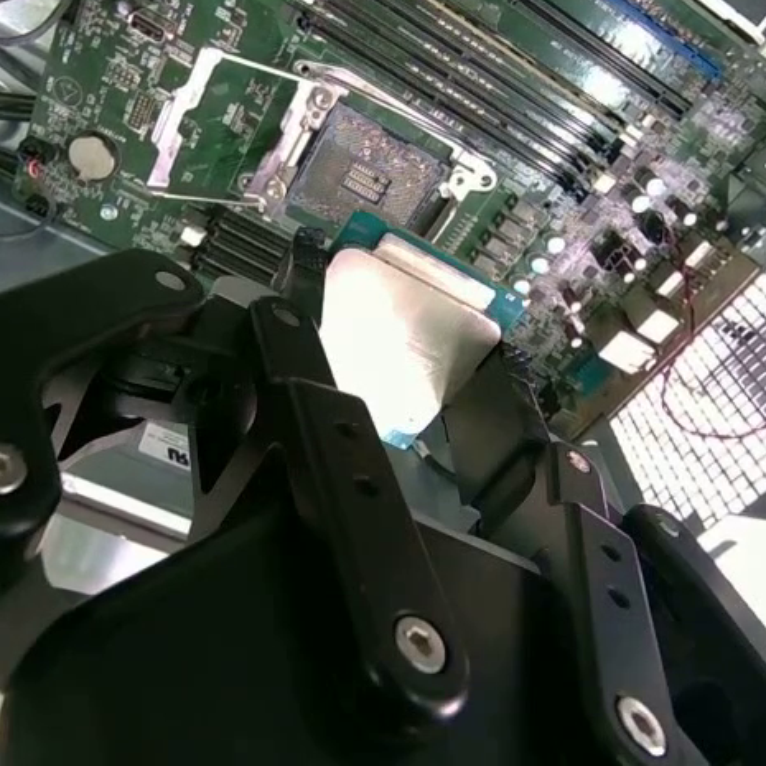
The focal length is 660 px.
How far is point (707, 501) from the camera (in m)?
0.26
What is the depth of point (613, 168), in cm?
27.7
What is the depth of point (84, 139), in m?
0.29
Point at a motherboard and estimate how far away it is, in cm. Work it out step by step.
Location: (555, 127)
Opposite edges: (18, 193), (727, 193)
Apparent span = 727 − 18 = 709 px
Actual span ≈ 33.0 cm
Depth = focal length × actual span / apparent span = 660 × 33.0 / 709 = 30.7 cm
